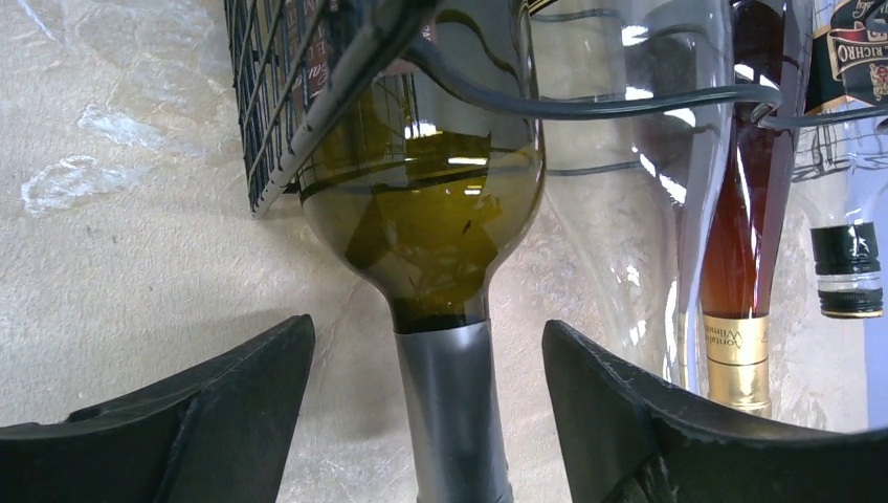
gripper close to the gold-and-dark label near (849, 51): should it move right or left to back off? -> left
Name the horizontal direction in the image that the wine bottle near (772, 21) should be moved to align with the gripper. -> left
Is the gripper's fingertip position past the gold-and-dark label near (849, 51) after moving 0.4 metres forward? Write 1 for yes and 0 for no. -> 1
